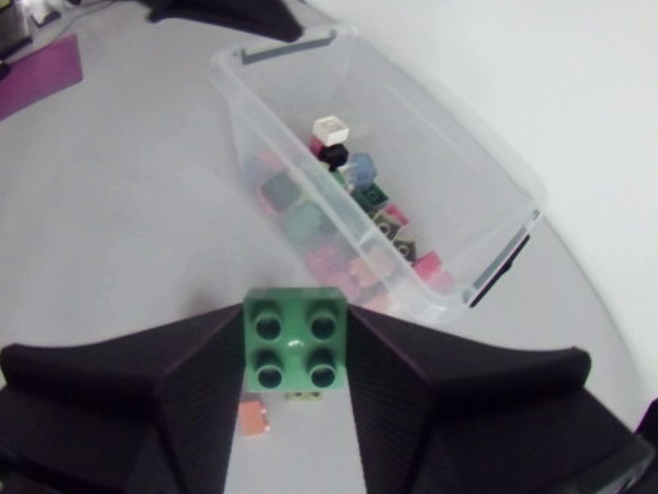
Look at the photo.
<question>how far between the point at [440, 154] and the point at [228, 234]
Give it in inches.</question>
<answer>9.7 inches</answer>
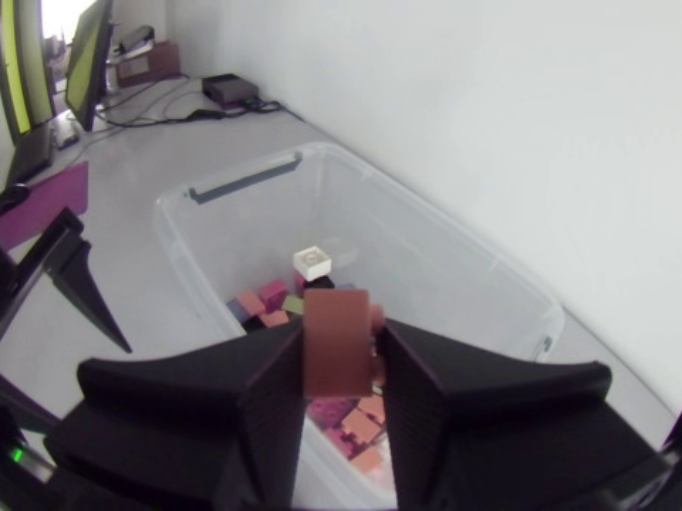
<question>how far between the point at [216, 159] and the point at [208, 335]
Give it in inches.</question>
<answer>16.4 inches</answer>
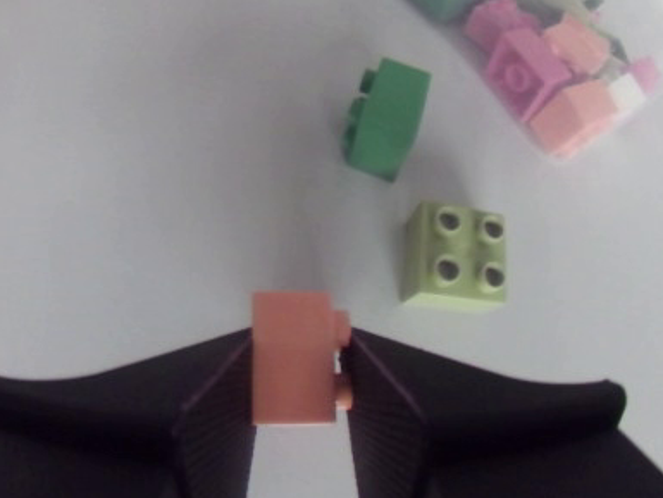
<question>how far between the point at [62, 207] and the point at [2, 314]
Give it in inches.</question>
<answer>2.0 inches</answer>
